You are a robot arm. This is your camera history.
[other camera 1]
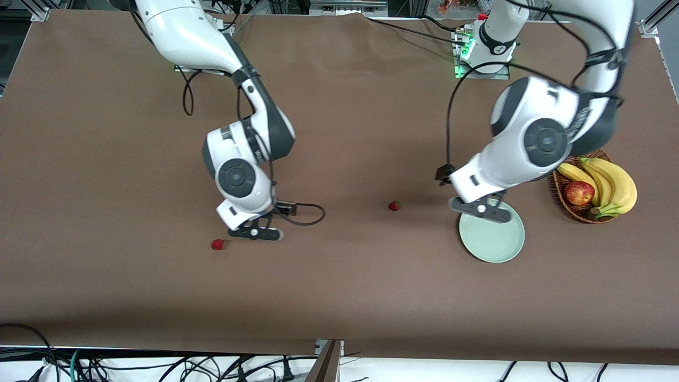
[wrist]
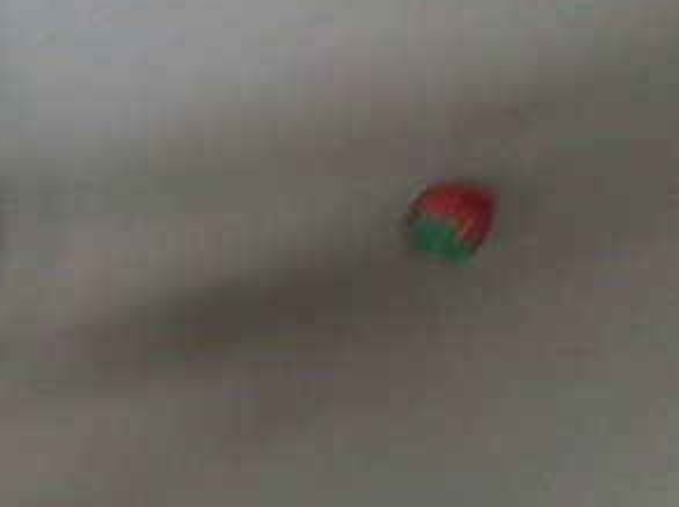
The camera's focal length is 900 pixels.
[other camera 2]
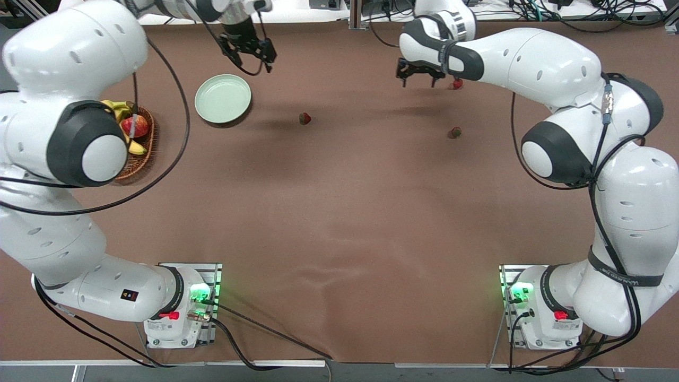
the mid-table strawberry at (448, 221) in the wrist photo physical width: 3.3cm.
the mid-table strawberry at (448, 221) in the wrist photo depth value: 36.9cm.
